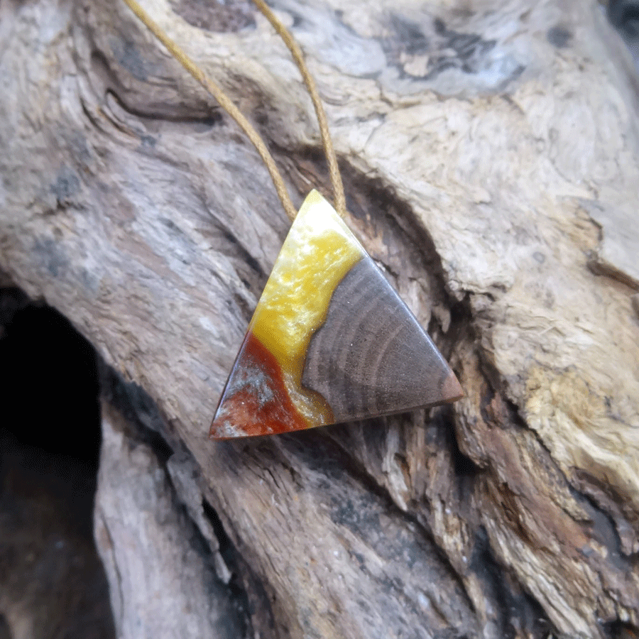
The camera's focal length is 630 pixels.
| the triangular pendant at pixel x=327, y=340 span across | 3 centimeters |
